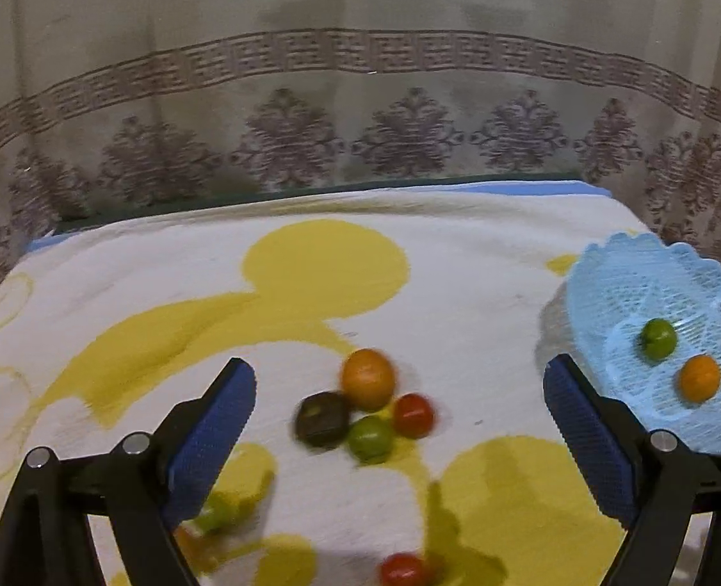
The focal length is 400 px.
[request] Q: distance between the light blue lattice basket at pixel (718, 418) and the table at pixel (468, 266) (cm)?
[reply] 26.3 cm
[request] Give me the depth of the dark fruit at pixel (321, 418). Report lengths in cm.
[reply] 23.2 cm
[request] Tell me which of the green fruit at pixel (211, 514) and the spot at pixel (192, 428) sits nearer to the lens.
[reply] The spot at pixel (192, 428)
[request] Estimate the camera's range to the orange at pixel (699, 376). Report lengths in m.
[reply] 0.208 m
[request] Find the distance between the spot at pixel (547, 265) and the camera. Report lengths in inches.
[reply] 13.2 in
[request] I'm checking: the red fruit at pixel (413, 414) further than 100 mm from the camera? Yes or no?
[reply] Yes
